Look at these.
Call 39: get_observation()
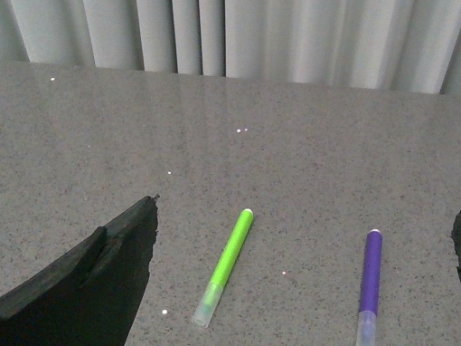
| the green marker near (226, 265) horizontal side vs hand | left |
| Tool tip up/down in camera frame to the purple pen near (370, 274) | down |
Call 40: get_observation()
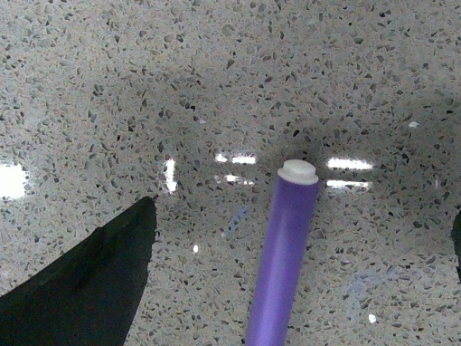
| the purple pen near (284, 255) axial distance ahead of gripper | 11 millimeters |
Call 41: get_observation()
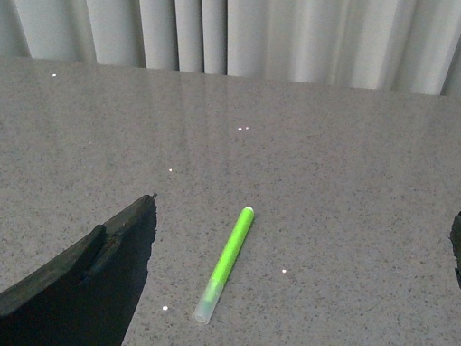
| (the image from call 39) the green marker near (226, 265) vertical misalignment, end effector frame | down 213 millimeters |
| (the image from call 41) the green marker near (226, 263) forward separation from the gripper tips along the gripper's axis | 161 millimeters |
